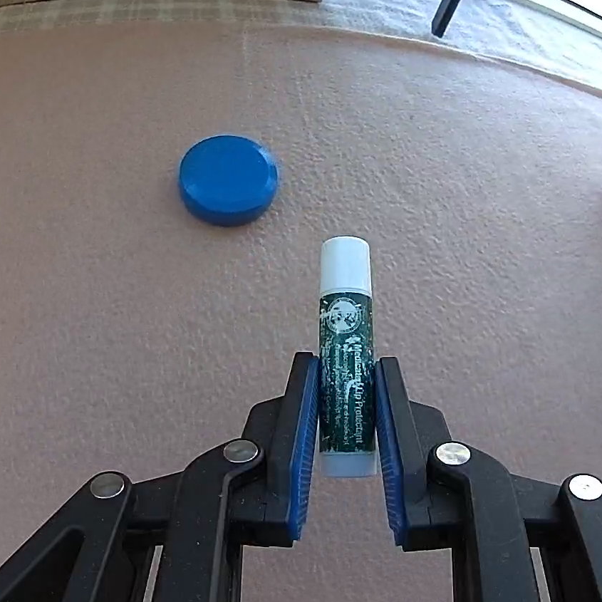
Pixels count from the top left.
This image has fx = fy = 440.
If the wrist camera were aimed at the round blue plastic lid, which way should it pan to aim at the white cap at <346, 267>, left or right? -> right
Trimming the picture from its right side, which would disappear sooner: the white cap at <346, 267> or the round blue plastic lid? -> the white cap
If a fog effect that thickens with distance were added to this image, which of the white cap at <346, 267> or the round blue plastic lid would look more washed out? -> the round blue plastic lid
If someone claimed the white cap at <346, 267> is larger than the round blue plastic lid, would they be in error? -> yes
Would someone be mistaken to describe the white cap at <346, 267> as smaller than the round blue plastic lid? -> no
